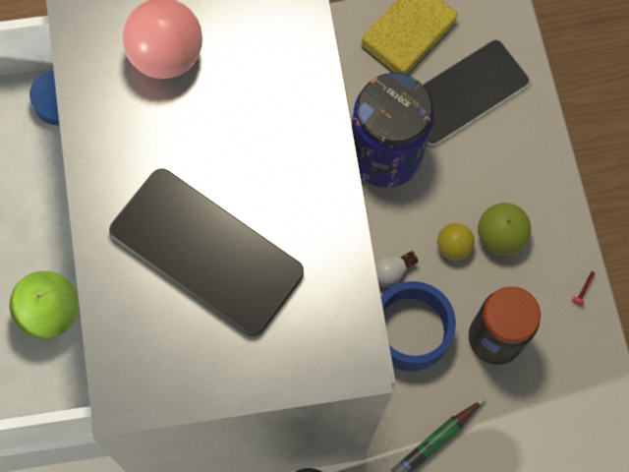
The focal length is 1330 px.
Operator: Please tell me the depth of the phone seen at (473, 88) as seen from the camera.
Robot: 1.59 meters
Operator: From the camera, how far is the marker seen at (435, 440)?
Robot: 1.46 meters
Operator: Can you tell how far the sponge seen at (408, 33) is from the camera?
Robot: 1.58 meters
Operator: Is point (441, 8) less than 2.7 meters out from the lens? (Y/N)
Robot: Y
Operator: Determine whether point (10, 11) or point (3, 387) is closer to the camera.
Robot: Point (3, 387)
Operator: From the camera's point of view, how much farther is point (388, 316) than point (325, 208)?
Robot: 0.41 meters
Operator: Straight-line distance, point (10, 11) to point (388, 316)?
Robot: 1.24 meters
